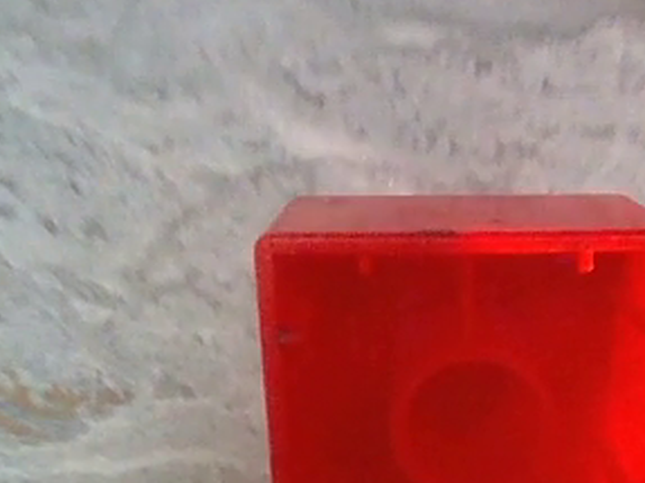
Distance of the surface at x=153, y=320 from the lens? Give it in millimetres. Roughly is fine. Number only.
96
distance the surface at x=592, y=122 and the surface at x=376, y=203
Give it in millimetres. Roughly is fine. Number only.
25
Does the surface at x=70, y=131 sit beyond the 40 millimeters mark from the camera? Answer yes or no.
yes
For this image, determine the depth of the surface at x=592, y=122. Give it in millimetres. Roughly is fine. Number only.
90
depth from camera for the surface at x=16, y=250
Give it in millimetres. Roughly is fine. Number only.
95
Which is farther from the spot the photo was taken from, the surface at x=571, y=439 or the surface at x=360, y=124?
surface at x=360, y=124
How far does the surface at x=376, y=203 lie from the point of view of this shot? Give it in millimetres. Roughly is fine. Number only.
84
